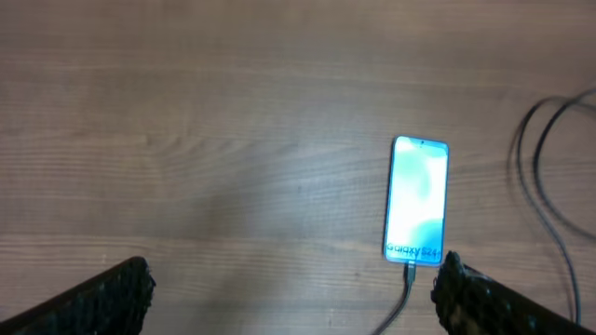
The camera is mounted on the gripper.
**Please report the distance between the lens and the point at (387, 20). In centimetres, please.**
43.4 centimetres

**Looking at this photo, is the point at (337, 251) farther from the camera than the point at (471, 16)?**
no

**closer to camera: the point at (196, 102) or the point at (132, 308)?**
the point at (132, 308)

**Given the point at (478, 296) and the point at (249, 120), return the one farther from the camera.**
the point at (249, 120)

